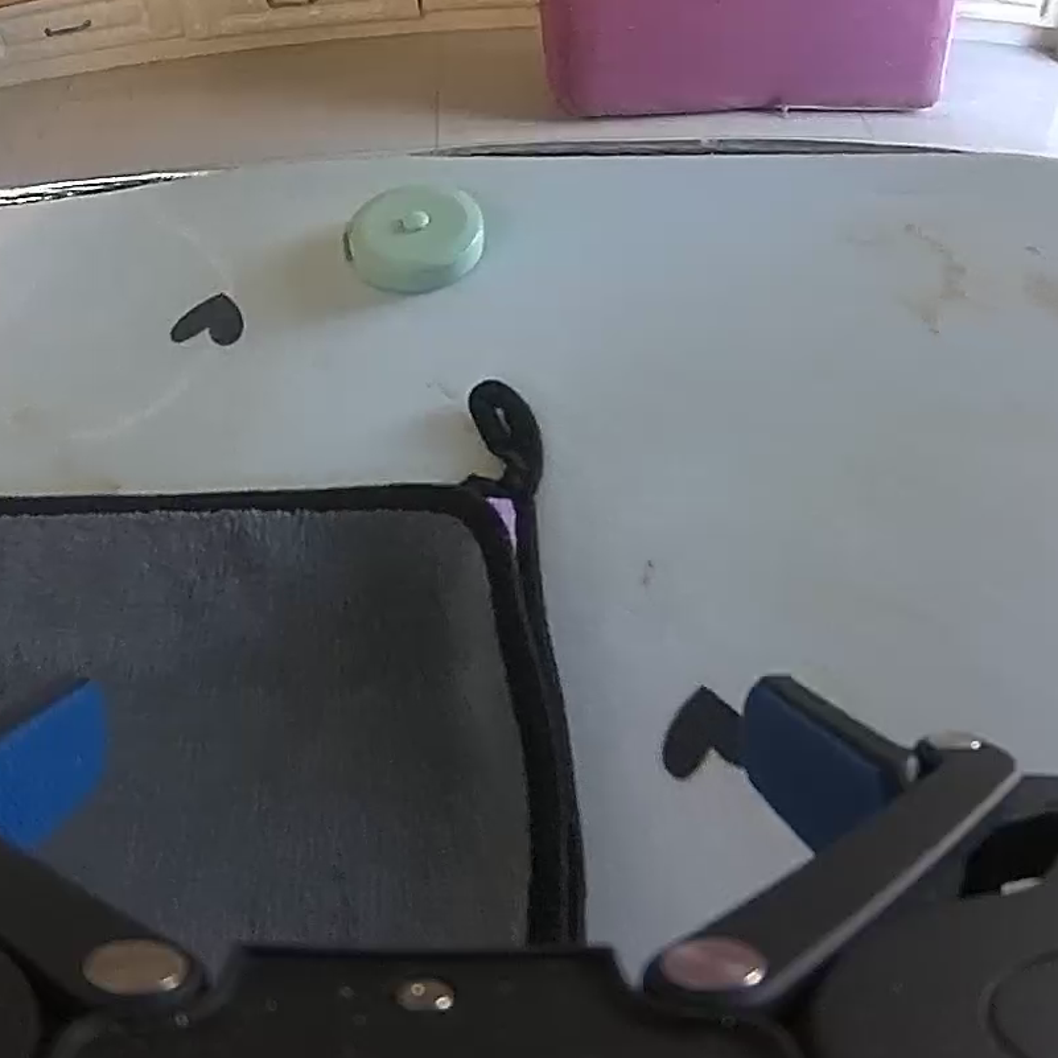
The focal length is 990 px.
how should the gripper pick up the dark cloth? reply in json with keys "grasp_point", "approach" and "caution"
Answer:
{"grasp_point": "the black loop at the corner, or the bound edge next to it", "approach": "come down from above with the fingers open, then pinch the loop or edge between them", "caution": "the cloth is soft and will sag, so lift slowly and don't press hard into the table"}
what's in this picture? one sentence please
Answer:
a robot gripper with blue-padded fingers is over a white tabletop that has a dark grey cloth with black edging and a round mint-green tape measure on it.
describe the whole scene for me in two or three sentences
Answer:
the view looks past a black gripper with blue finger pads onto a white tabletop with dark heart shapes and a few brownish stains. a grey cloth with black trim and a hanging loop lies on the left, and a round pale green object sits further back. beyond the table there's a tiled floor, a pink box-like object and some cream-coloured cabinets.
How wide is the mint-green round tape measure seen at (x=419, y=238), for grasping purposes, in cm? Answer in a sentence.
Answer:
To grasp the mint-green round tape measure seen at (x=419, y=238), the gripper must open about 5.2 centimetres.
